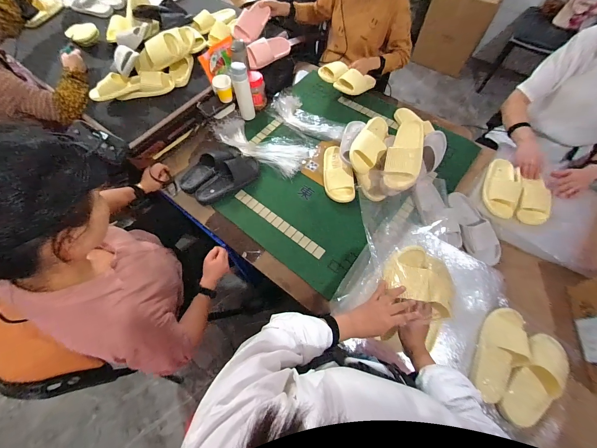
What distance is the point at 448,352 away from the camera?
0.68 meters

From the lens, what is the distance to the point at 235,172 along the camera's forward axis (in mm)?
937

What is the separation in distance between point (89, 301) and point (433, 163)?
3.215 feet

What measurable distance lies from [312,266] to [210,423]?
0.61 m

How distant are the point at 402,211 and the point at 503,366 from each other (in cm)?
49.6

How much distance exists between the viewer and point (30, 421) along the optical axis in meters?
1.10

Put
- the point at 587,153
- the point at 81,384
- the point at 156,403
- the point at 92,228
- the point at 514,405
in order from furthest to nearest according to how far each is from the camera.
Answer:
the point at 156,403 > the point at 587,153 > the point at 81,384 > the point at 514,405 > the point at 92,228

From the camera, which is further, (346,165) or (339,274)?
(346,165)

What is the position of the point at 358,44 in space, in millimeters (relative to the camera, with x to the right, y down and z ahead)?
(258, -774, 1123)

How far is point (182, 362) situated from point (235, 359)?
0.41 meters

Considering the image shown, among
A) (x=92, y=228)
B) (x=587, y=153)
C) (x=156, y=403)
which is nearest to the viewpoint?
(x=92, y=228)

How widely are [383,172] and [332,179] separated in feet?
0.58

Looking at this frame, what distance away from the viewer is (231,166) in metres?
0.93

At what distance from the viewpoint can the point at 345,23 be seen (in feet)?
3.53

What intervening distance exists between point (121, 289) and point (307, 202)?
0.60 meters

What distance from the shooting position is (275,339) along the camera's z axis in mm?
424

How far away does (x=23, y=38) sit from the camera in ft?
3.66

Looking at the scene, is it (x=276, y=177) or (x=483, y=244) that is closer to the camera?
(x=483, y=244)

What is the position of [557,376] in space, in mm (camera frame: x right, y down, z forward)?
(619, 366, 624)

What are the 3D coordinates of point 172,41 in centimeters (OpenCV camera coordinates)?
(-46.4, -67.2, 95.8)

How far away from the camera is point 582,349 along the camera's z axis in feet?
2.25

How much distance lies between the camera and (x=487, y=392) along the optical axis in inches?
25.22

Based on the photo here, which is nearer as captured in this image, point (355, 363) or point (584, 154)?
point (355, 363)
